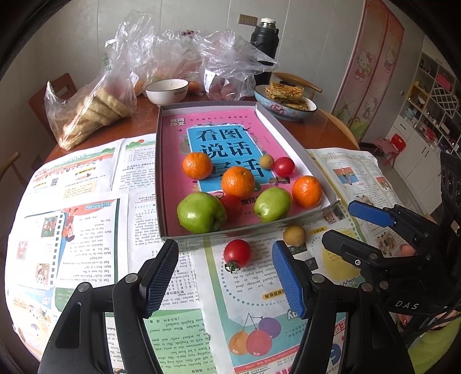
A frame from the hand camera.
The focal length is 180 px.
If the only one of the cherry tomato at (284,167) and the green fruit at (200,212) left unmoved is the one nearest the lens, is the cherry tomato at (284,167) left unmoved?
No.

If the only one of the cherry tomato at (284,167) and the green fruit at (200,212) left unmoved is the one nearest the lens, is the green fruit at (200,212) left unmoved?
Yes.

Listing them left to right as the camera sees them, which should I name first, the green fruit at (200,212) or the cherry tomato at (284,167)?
The green fruit.

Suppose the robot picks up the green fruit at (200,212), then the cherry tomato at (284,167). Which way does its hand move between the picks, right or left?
Right.

